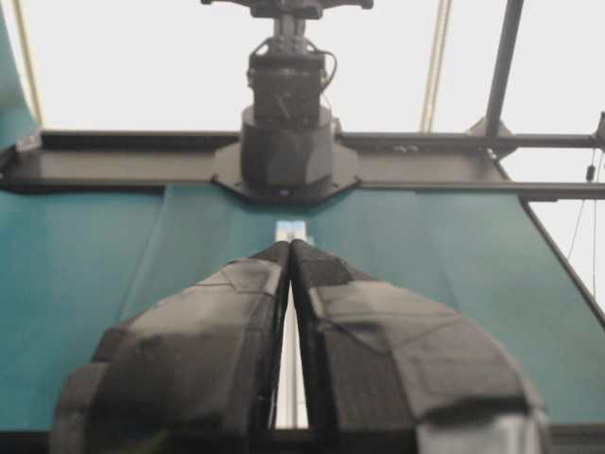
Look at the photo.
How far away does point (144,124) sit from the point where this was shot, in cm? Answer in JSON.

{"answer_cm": 148.2}

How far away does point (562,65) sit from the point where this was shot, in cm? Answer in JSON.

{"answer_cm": 134.1}

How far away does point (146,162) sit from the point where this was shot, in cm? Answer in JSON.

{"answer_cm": 82.5}

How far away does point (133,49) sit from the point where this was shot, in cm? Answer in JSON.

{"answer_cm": 139.5}

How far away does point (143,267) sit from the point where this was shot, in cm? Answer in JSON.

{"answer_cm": 61.7}

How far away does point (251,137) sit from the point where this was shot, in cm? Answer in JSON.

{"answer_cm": 75.5}

